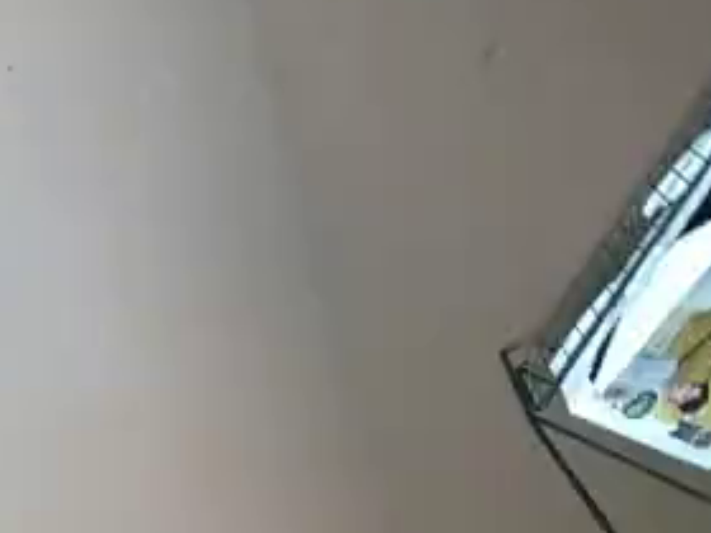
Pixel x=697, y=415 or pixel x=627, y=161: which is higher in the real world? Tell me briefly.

Of pixel x=697, y=415 and pixel x=627, y=161, pixel x=697, y=415 is higher.

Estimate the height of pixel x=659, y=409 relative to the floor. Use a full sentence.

Relative to the floor, the height of pixel x=659, y=409 is 57 mm.

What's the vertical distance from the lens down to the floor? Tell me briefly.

The lens's height over the floor is 464 mm.

